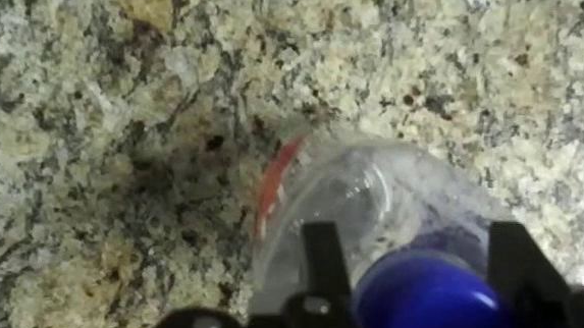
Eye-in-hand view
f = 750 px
In this picture, how far from the camera is pixel [49, 22] in meters? 0.301 m.
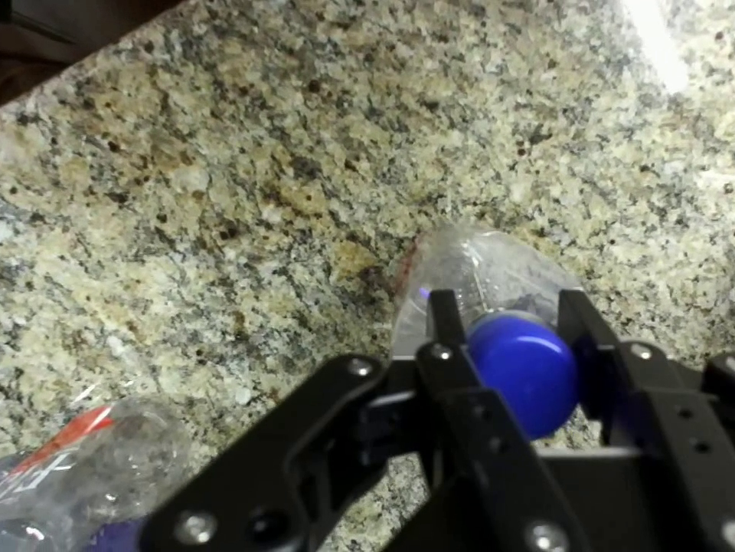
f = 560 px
In this picture, how far from the camera is the speckled stone counter at [223, 192] in meters? 0.312 m.
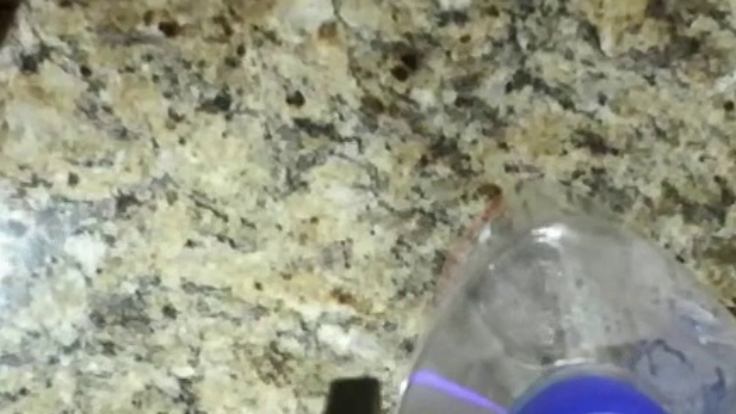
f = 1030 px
In this picture, how far from the camera is pixel [349, 216] in meters? 0.328 m.
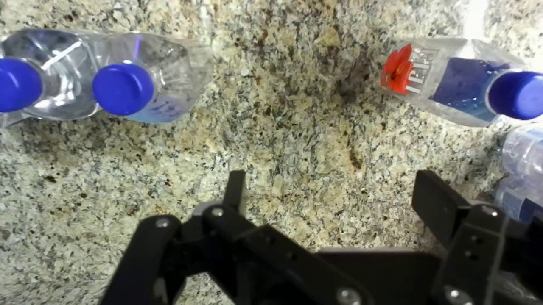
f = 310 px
In this picture, how far from the camera is the speckled granite counter at [289, 140] in meters? 0.384 m.
